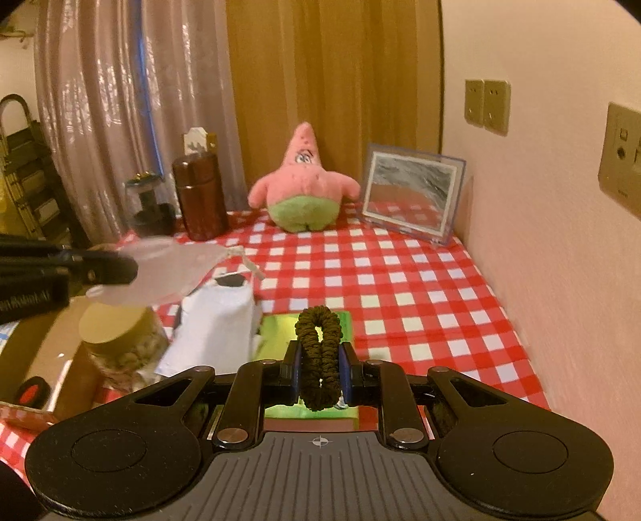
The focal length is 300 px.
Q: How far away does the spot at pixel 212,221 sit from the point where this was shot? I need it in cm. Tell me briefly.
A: Estimated at 66.2 cm.
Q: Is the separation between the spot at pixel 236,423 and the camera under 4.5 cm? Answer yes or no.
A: no
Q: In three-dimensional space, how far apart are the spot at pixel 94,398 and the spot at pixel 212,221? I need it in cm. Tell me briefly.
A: Around 46.7 cm.
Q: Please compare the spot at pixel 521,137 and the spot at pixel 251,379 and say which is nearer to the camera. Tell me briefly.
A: Closer: the spot at pixel 251,379
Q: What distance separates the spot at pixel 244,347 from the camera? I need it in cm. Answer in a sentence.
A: Its depth is about 28.3 cm.
